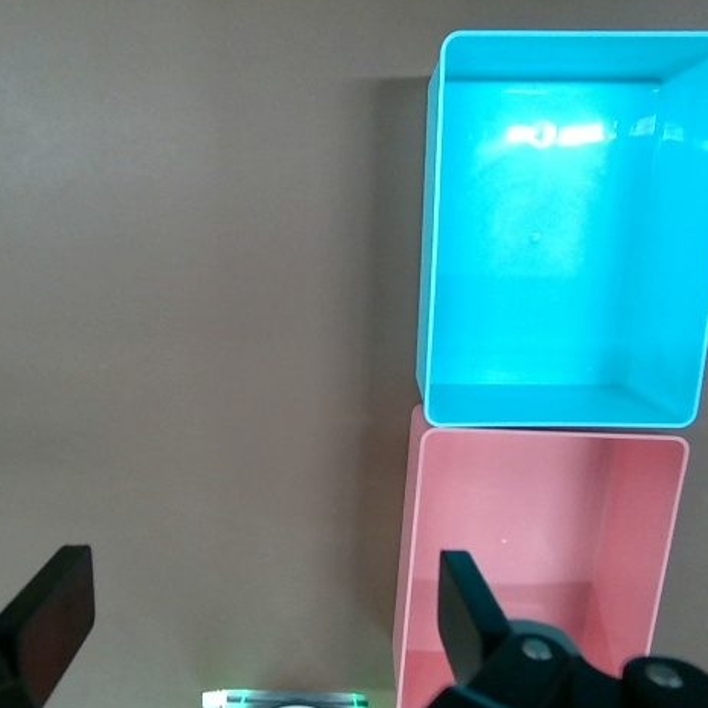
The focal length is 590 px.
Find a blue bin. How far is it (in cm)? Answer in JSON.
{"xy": [582, 156], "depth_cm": 56.5}
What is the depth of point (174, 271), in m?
0.59
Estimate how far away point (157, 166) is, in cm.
56.9
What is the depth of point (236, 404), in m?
0.62
